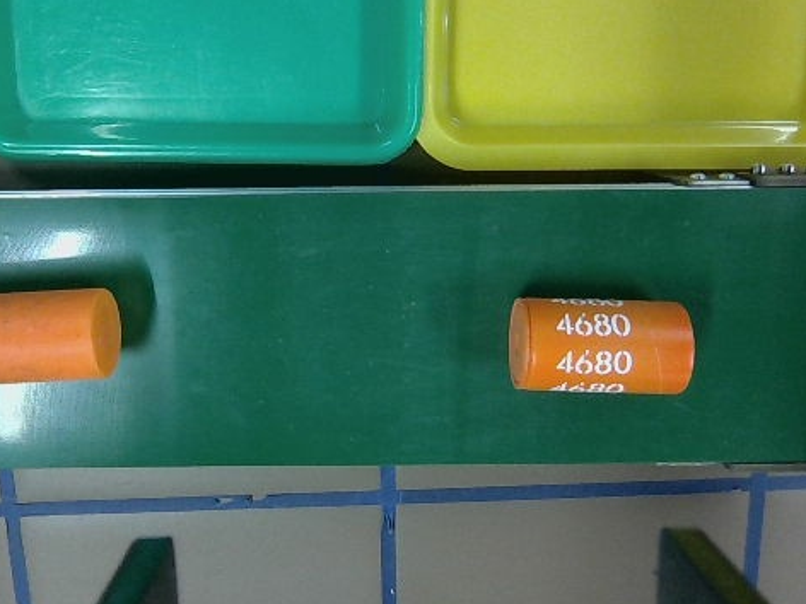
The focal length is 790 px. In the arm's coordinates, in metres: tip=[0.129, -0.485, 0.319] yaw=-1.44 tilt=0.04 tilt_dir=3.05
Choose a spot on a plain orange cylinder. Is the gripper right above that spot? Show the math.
Plain orange cylinder: at (17, 335)
Where the gripper would land: (381, 303)
Gap right in the picture ≈ -0.178 m
Gap up in the picture ≈ -0.007 m
Picture right, in the arm's axes = (cos(yaw), sin(yaw)) = (cos(-1.44), sin(-1.44)) = (0.130, -0.991)
Picture up, in the arm's axes = (-sin(yaw), cos(yaw)) = (0.991, 0.130)
Move = gap right · picture right + gap up · picture up = -0.178 · (0.130, -0.991) + (-0.007) · (0.991, 0.130) = (-0.030, 0.175) m
New position = tip + move = (0.129, -0.485) + (-0.030, 0.175) = (0.099, -0.310) m
Length of the move = √((-0.030)² + 0.175²) = 0.178 m
Lined up (within 0.02 m)? 0.178 ≥ 0.02, so no
